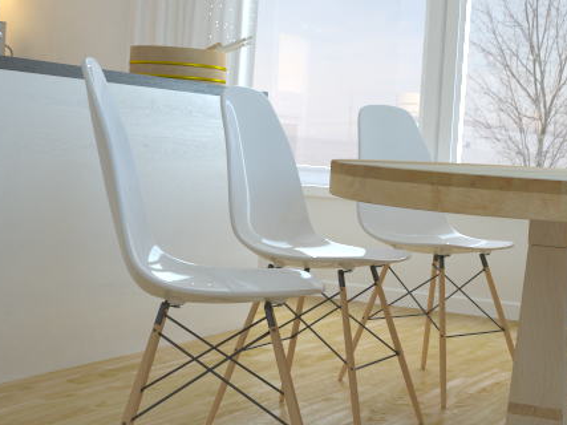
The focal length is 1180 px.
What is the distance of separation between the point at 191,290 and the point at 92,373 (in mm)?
1607

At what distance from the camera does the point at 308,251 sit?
3.27 m

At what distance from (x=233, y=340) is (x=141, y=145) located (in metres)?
0.86

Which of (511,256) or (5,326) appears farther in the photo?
(511,256)

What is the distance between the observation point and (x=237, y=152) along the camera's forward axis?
3.15 m

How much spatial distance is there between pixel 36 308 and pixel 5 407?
0.46 m

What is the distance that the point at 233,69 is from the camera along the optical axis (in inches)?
235

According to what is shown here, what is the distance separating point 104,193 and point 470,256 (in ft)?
7.09

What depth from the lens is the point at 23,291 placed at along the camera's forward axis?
11.7 feet

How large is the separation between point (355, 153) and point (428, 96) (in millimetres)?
486

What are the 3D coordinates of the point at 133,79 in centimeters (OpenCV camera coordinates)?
(-50, -45, 396)

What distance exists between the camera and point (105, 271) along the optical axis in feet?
12.9

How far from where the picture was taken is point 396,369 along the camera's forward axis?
4.02 meters

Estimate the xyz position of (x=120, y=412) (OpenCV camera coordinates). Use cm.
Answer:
(-44, 54, 323)

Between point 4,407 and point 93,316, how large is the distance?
688 mm

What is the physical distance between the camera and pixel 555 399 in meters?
2.29

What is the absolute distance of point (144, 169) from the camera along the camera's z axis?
406cm

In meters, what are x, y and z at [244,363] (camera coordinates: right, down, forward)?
(-0.13, 0.51, 4.01)

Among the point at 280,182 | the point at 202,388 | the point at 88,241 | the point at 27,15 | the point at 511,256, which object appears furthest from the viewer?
the point at 27,15

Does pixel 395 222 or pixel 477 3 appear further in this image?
pixel 477 3

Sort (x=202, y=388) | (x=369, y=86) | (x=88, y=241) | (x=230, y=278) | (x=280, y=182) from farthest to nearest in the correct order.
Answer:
(x=369, y=86), (x=88, y=241), (x=202, y=388), (x=280, y=182), (x=230, y=278)

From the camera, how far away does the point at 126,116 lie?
395 centimetres

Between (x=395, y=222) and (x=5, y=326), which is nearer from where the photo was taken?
(x=5, y=326)
